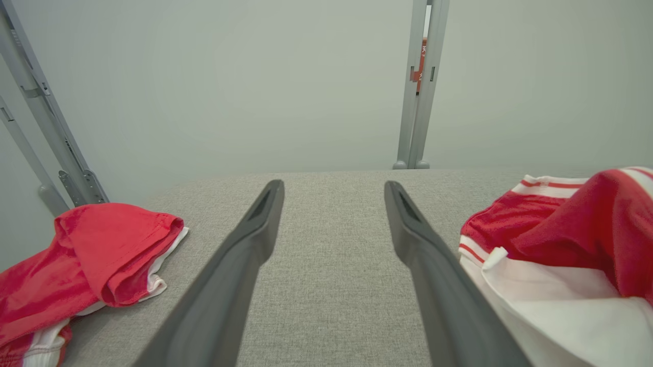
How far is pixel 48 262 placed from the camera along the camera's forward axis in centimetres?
23.8

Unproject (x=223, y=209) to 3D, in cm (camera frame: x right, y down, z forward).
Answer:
(-14.1, 4.6, 34.2)

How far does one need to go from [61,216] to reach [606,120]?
3.778 ft

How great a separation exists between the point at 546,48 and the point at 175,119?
0.963m

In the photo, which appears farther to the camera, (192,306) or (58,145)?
(58,145)

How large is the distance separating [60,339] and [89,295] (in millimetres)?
34

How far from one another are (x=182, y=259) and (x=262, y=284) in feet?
0.337

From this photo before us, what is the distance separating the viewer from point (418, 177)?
0.401m

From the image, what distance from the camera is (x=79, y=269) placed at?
0.719 feet

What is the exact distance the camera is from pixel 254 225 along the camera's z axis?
3.08 inches

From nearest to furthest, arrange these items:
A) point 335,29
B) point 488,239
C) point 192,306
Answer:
point 192,306
point 488,239
point 335,29

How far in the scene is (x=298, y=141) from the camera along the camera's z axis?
0.714m

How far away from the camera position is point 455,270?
66mm

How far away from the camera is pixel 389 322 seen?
19.6cm

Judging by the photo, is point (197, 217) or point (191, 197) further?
point (191, 197)

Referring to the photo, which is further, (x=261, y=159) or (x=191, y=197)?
(x=261, y=159)

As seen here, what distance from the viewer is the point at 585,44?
572mm

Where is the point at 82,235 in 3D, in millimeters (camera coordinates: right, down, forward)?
(-247, 60, 243)

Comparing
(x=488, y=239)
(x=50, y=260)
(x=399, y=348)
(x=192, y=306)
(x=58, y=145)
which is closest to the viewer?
(x=192, y=306)

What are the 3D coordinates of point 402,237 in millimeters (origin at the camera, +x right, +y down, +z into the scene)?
(25, 21, 84)

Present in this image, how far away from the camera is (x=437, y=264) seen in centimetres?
6.8

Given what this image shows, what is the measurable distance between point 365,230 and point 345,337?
0.119 meters

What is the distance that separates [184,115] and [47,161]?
17.24 inches
